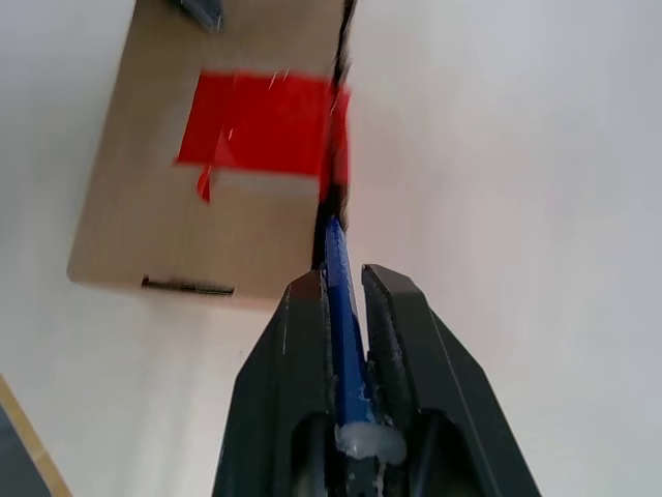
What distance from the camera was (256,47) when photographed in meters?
0.175

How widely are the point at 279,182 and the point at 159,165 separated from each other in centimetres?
4.8

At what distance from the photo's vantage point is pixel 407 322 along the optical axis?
6.8cm

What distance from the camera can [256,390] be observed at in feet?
0.201

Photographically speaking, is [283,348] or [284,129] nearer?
[283,348]

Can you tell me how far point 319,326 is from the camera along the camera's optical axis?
68mm

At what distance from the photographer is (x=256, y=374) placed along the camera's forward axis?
0.064m

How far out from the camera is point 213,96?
167 millimetres

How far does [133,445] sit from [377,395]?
0.178m

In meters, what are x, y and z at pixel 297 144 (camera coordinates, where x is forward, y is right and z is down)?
(0.166, -0.011, -0.042)

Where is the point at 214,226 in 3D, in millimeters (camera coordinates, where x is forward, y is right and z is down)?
(155, -42, -8)

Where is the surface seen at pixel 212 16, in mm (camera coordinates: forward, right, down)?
(173, -48, -99)

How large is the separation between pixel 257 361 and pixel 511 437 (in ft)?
0.127

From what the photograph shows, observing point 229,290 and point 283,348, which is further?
point 229,290

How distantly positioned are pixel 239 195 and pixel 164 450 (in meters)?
0.131

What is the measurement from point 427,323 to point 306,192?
102 millimetres

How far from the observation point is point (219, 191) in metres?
0.159

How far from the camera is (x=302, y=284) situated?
8.1 centimetres

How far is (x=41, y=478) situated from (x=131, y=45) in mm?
198

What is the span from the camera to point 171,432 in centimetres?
19.5

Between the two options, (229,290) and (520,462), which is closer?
(520,462)
